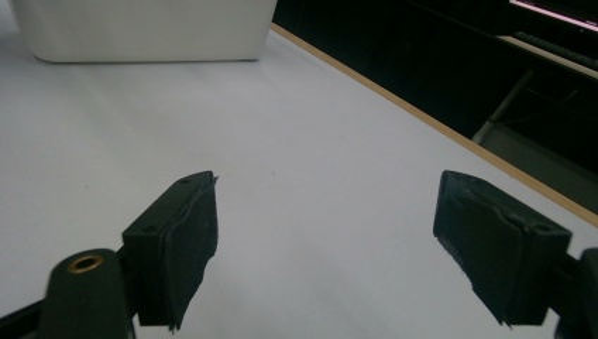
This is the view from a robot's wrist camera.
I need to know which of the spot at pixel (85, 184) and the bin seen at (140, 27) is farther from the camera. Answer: I think the bin seen at (140, 27).
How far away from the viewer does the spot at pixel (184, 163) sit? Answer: It's roughly 9.5 inches from the lens.
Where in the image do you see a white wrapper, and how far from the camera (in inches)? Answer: I can't spot any white wrapper.
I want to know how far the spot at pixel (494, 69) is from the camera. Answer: The depth is 60.8 inches.
